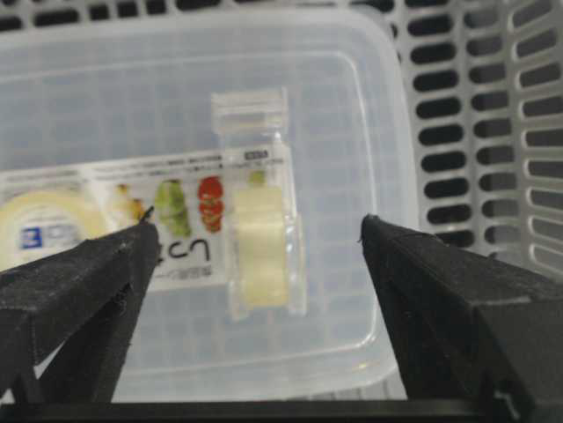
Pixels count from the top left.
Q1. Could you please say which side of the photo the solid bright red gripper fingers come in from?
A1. The gripper fingers are actually dark, nearly black, and one comes in from each side.

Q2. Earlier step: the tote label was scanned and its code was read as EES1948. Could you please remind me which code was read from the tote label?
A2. EES1948

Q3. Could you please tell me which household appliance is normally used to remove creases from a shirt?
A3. An iron

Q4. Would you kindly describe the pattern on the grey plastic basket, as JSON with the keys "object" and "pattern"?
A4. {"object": "grey plastic basket", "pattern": "rows of elongated slots"}

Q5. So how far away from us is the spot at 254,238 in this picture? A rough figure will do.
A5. I'd estimate 19 cm.

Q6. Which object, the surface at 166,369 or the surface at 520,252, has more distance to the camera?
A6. The surface at 520,252 is further away.

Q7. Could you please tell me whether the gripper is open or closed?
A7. It is open

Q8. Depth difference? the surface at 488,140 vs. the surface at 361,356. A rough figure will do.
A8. It's 7 cm farther away.

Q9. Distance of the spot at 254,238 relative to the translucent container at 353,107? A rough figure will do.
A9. It comes to 7 cm.

